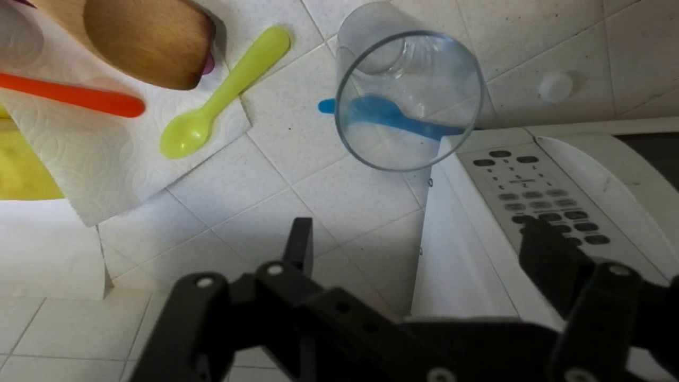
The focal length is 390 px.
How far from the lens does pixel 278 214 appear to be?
435 mm

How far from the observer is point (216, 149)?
1.228 ft

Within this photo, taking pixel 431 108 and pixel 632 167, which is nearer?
pixel 632 167

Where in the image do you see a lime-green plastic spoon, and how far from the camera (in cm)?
[225, 98], 34.0 cm

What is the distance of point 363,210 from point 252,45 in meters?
0.212

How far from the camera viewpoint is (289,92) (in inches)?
13.83

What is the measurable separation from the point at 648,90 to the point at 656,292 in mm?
369

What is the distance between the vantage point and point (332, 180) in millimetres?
413

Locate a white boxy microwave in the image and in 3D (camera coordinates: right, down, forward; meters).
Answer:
(467,249), at (0.102, 0.047, 0.317)

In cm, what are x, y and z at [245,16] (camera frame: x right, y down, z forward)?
(-7.7, -14.1, 31.0)

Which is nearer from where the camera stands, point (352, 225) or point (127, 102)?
point (127, 102)

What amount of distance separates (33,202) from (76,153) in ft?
0.403

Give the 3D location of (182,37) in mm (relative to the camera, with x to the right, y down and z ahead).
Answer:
(-122, -118, 297)

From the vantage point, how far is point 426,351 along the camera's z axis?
0.075 meters

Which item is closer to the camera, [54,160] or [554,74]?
[54,160]

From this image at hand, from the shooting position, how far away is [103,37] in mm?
282

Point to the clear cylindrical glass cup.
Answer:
[408, 84]

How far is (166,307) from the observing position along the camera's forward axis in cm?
9.7

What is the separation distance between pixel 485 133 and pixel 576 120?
0.114 meters

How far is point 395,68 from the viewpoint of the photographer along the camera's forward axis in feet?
1.142
